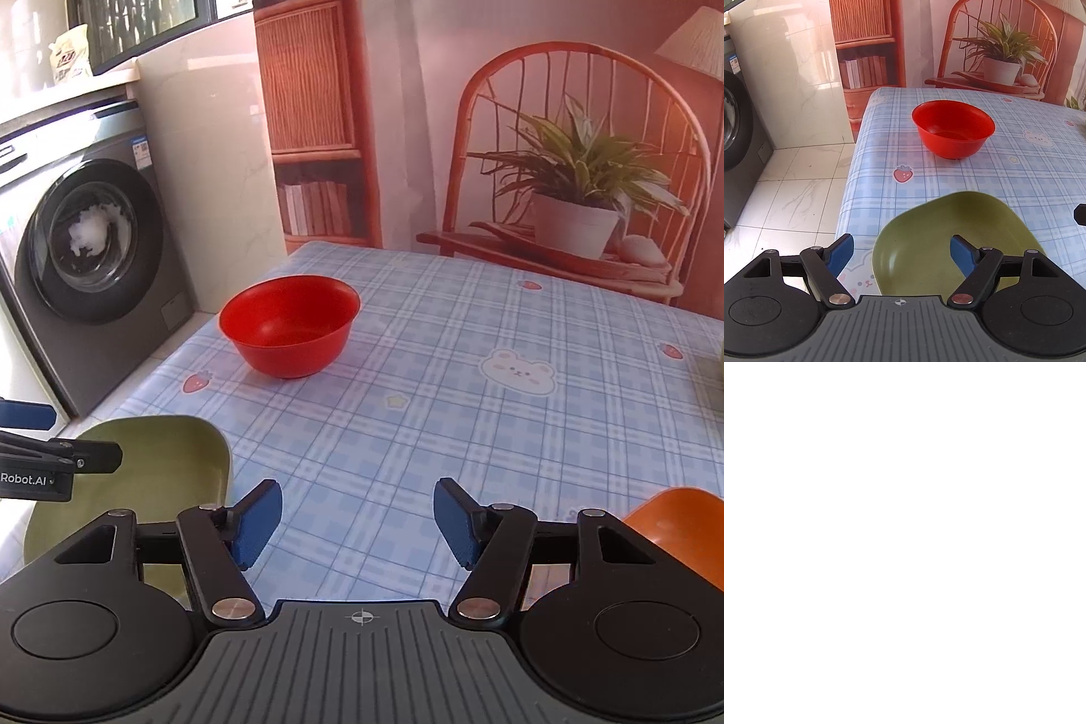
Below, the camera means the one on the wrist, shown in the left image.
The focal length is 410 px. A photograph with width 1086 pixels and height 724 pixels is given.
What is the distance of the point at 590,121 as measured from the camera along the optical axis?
0.46 metres

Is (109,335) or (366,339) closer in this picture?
(366,339)

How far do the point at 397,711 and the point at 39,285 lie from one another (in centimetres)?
119.4

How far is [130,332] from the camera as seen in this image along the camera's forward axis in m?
1.20

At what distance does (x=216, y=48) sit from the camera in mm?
857

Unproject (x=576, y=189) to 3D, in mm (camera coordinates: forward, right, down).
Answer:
(530, 321, -264)

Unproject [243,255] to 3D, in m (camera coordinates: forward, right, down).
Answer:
(1.278, -0.378, -0.346)

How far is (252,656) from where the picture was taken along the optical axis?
44mm

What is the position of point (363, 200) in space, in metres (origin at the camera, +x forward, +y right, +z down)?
(0.684, 0.002, -0.280)

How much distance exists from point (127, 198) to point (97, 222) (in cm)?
11.5

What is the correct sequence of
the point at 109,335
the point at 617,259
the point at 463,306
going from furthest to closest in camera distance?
the point at 109,335 → the point at 617,259 → the point at 463,306

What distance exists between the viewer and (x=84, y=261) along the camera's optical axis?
3.343 feet

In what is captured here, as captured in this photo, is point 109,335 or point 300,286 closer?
point 300,286

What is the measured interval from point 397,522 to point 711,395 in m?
0.33

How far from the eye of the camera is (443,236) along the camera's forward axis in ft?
2.24

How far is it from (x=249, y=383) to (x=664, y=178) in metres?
0.63

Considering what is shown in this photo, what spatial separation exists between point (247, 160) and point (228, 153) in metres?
0.07

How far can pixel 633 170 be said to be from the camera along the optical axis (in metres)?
0.47

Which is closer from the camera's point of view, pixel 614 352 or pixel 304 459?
pixel 304 459

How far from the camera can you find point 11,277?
0.77 m

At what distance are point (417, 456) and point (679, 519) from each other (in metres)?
0.18

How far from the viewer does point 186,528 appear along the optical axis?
7.8 centimetres

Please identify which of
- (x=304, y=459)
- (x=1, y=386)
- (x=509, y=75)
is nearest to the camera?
(x=304, y=459)
